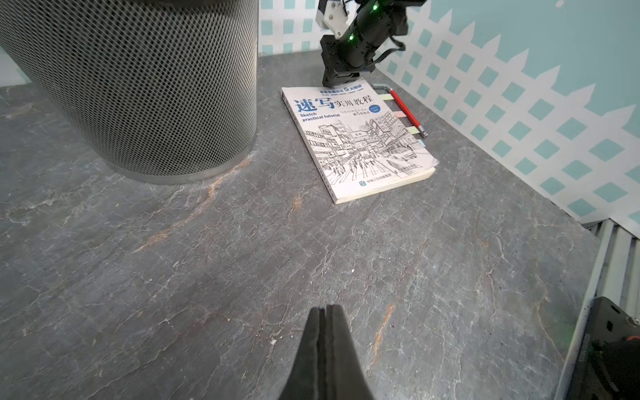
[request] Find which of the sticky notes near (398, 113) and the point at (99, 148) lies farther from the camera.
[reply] The sticky notes near (398, 113) is the farther one.
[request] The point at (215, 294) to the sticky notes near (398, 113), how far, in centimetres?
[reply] Roughly 46.9 cm.
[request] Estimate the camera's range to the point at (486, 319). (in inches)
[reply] Roughly 10.5 in.
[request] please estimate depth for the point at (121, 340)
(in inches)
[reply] Approximately 7.6 in.
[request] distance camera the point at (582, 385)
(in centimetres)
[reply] Roughly 24.4 cm from the viewpoint.
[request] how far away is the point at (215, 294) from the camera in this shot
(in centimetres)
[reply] It's 22.7 cm away.
